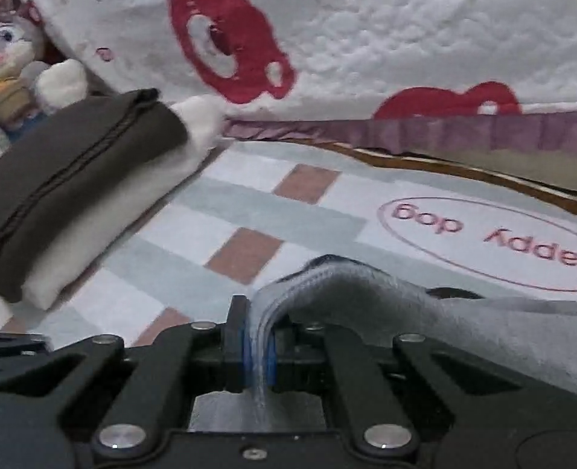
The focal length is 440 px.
(1) How much extra distance from the camera does the plush rabbit at (4, 52) have compared with the spot at pixel (576, 122)? Use cm. Leave out the unit.
Solution: 35.9
(2) Is the spot at pixel (441, 156) located more distant from the camera compared to the spot at pixel (139, 20)? Yes or no?
Solution: no
(3) Quick one: depth of the spot at pixel (117, 186)? Use cm. Leave out the unit.
Solution: 54.1
(4) Compute the depth of the spot at pixel (468, 404) in camera coordinates. Use cm. Leave out the unit.
Solution: 6.7
